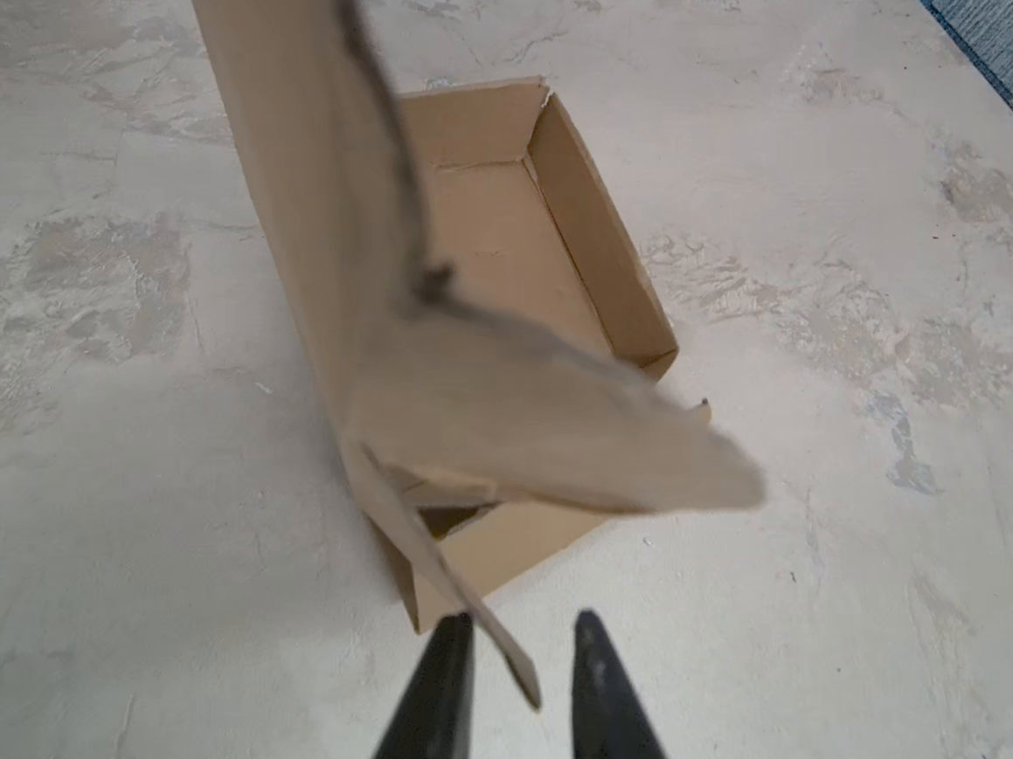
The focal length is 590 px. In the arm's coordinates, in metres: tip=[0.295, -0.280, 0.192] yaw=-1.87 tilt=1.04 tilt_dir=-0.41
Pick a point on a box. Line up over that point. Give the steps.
Box: pixel (526, 227)
Going straight down, the gripper lands at: (428, 687)
Gap right in the picture ≈ 0.038 m
Gap up in the picture ≈ 0.216 m
Picture right, in the arm's axes = (cos(yaw), sin(yaw)) = (cos(-1.87), sin(-1.87)) = (-0.295, -0.956)
Picture up, in the arm's axes = (-sin(yaw), cos(yaw)) = (0.956, -0.295)
Move = gap right · picture right + gap up · picture up = 0.038 · (-0.295, -0.956) + 0.216 · (0.956, -0.295) = (0.195, -0.100) m
Goal = tip + move = (0.295, -0.280) + (0.195, -0.100) = (0.490, -0.380) m
Length of the move = √(0.195² + (-0.100)²) = 0.219 m
Lined up already (within 0.02 m)? 0.219 ≥ 0.02, so no
